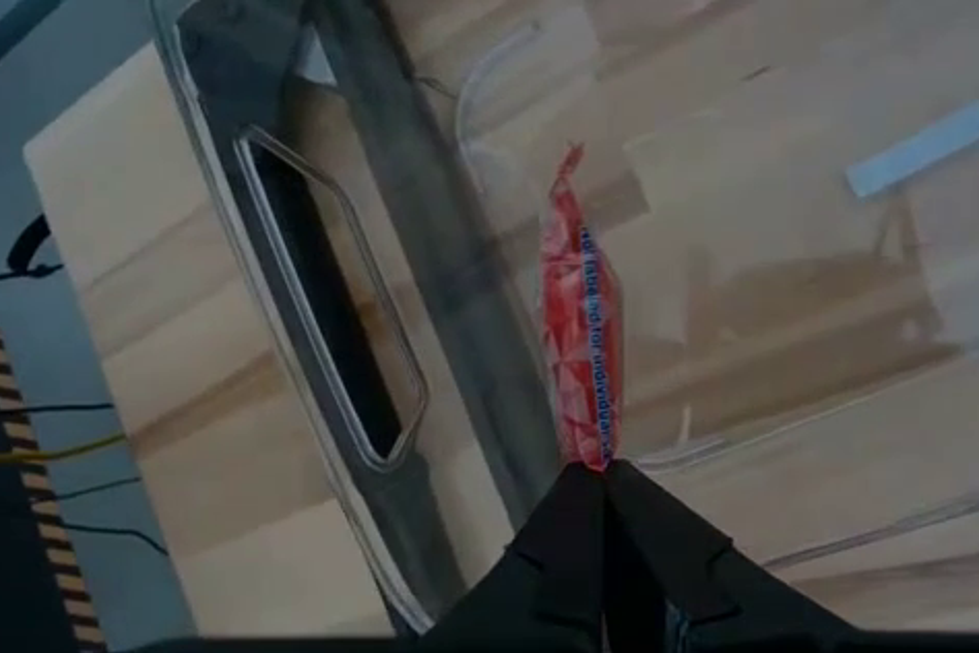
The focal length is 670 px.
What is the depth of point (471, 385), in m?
0.206
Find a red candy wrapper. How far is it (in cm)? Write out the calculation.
Pixel: (583, 321)
Endpoints: (541, 310), (617, 306)
Size in pixels = √((617 - 541)² + (310 - 306)²) = 76 px
Real size ≈ 1.2 cm
Distance = focal length × real size / size in pixels = 670 × 1.2 / 76 = 10.6 cm
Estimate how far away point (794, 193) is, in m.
0.188
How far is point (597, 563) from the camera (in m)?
0.071
